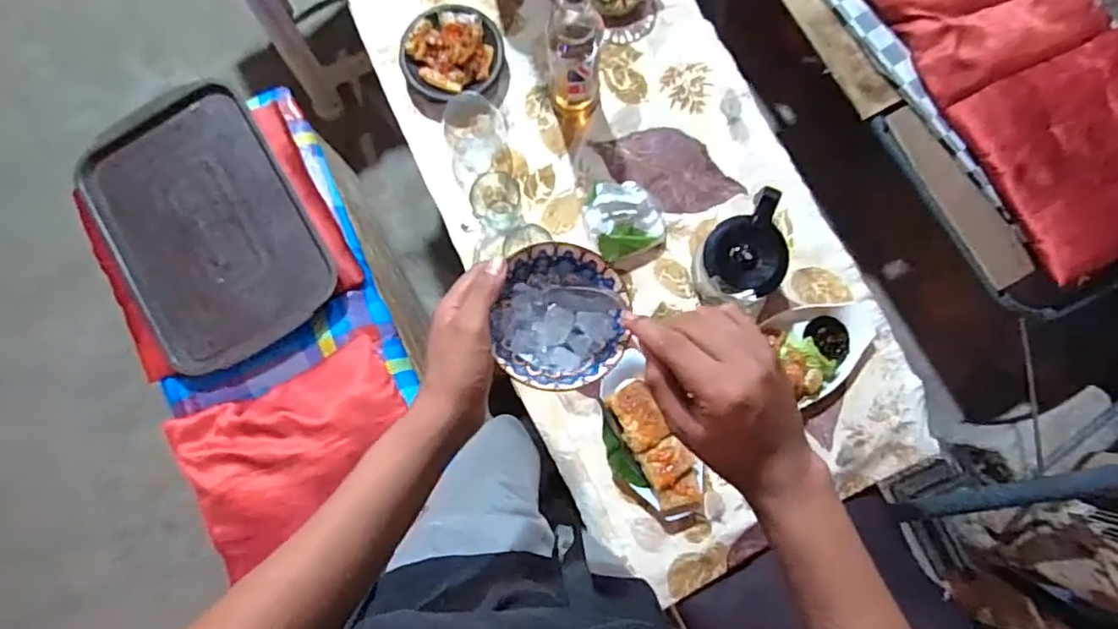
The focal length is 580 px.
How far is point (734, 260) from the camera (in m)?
0.80
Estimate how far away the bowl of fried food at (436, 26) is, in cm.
88.5
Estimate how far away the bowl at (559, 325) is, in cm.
44.9
